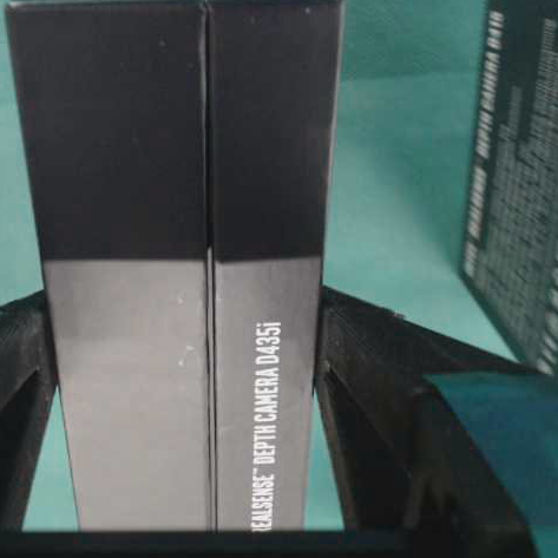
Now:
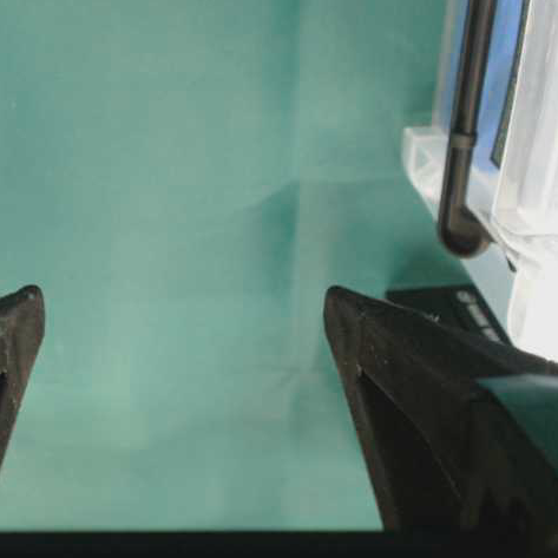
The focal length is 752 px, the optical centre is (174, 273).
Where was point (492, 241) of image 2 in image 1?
out of view
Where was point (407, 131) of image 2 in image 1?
out of view
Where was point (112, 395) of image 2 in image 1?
out of view
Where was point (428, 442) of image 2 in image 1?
on the gripper
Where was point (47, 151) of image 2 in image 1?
out of view
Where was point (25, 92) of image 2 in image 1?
out of view
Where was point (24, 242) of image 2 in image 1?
out of view
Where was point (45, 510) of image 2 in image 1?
out of view
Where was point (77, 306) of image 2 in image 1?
out of view
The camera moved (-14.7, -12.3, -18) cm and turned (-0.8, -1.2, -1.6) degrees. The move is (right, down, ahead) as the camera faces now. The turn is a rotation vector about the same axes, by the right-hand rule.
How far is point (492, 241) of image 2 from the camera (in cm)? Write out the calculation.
In image 1: out of view, so can't triangulate
Estimated depth ≈ 27.9 cm
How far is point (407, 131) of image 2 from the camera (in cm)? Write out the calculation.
In image 1: out of view, so can't triangulate
Estimated depth ≈ 37.5 cm
